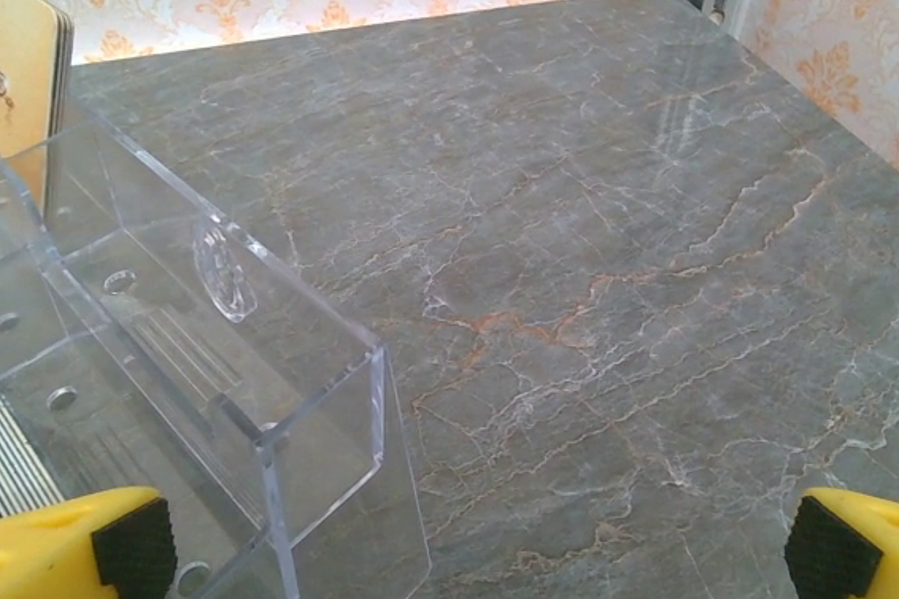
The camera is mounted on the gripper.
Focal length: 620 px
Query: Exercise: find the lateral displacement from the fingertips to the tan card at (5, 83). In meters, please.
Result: 0.115 meters to the left
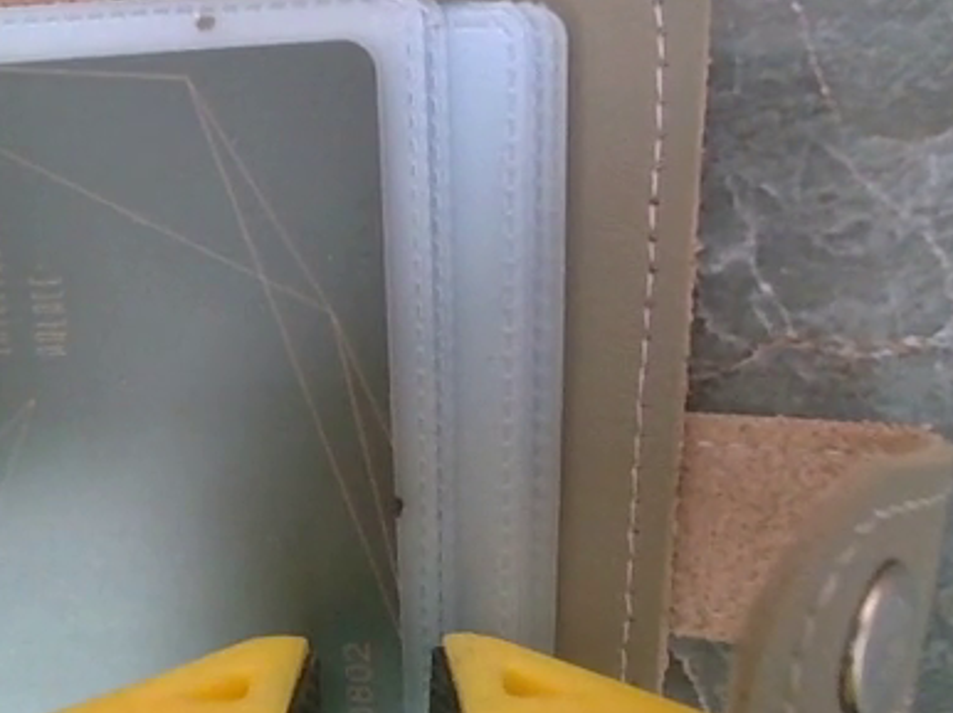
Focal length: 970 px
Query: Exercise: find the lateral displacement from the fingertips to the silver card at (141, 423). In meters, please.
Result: 0.022 meters to the left
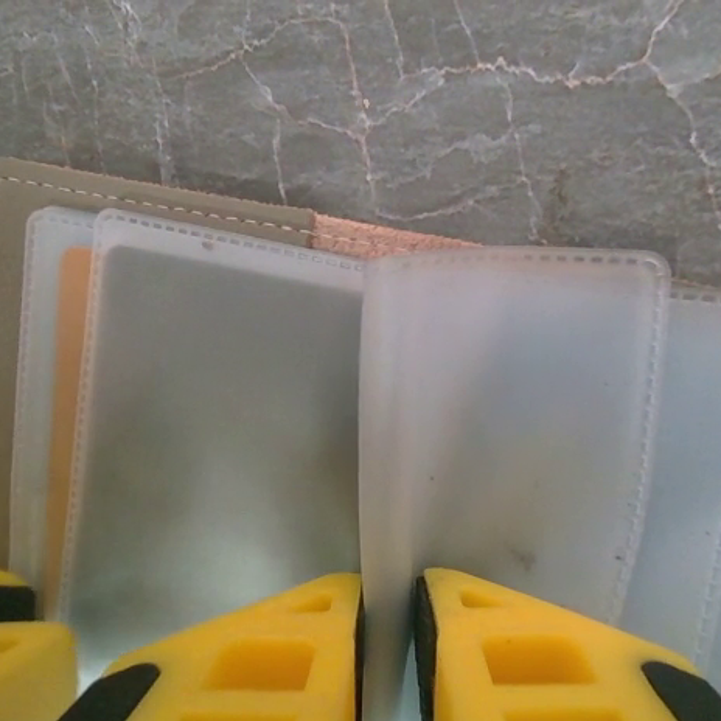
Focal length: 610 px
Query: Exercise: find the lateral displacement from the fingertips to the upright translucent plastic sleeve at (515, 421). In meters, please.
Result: 0.016 meters to the right
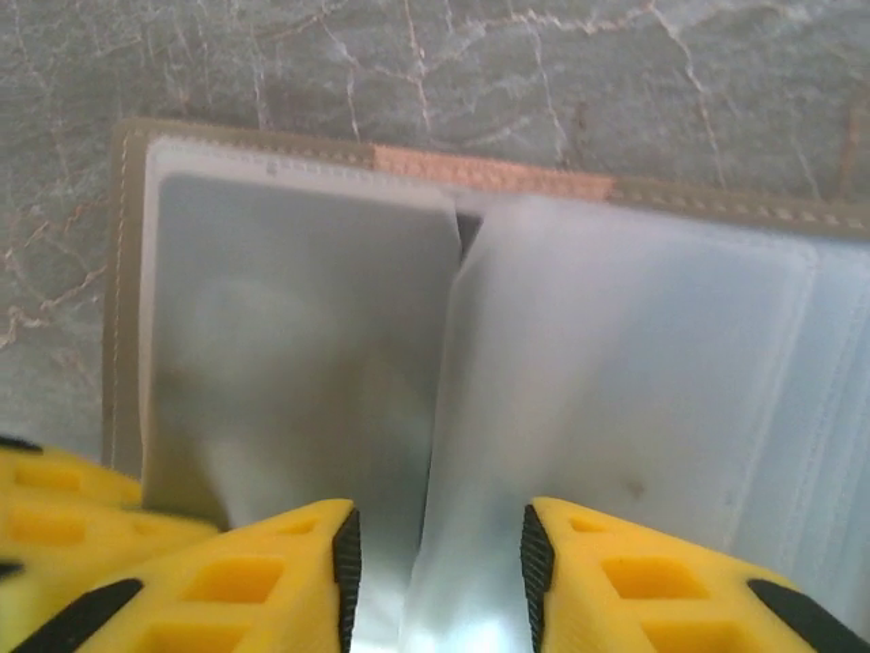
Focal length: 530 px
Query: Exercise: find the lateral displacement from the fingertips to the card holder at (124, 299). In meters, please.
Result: 0.076 meters to the left
